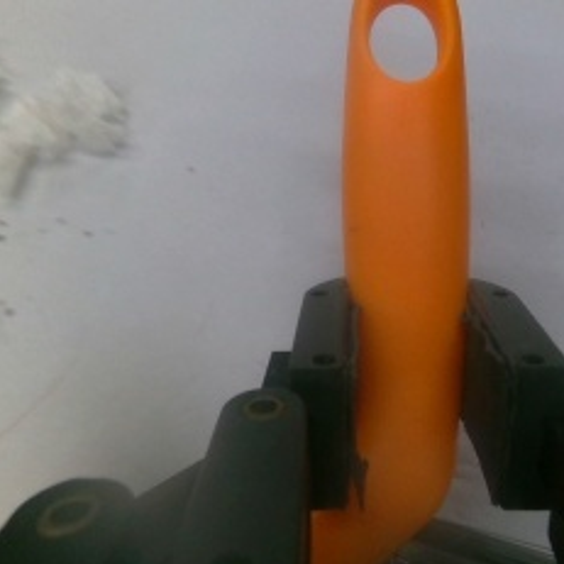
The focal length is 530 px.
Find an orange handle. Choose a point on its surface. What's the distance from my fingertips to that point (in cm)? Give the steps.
Where the fingertips would meet: at (400, 323), depth: about 11.2 cm
Orange handle: at (406, 179), depth: about 8.2 cm
Forward = object depth - fingertip depth = 8.2 - 11.2 = -3.0 cm
Right of the fingertips: about -0.1 cm
Down from the fingertips: about -2.4 cm
Total distance = sqrt(forward^2 + right^2 + down^2) = sqrt((-3.0)^2 + (-0.1)^2 + (-2.4)^2) = 3.8 cm
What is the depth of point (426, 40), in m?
0.186
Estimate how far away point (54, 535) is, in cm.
5.3
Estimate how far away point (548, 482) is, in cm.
7.3
